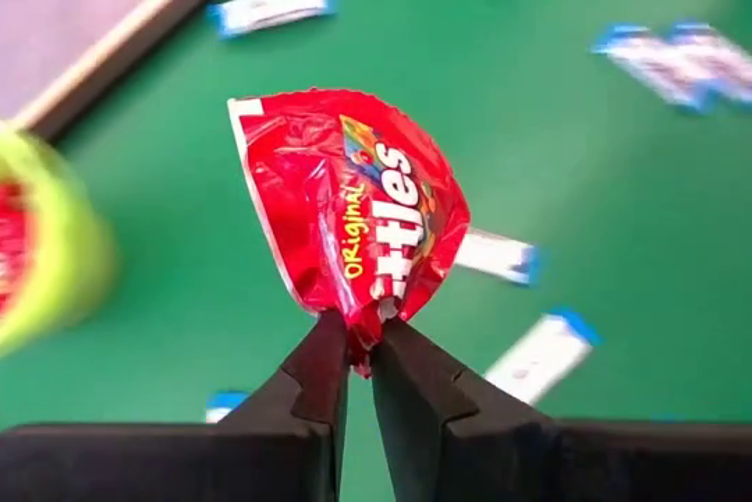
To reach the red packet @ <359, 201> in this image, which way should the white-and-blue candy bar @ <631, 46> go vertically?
Down

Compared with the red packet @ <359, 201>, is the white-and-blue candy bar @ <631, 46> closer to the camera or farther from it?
Farther

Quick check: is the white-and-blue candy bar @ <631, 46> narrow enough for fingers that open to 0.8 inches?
No

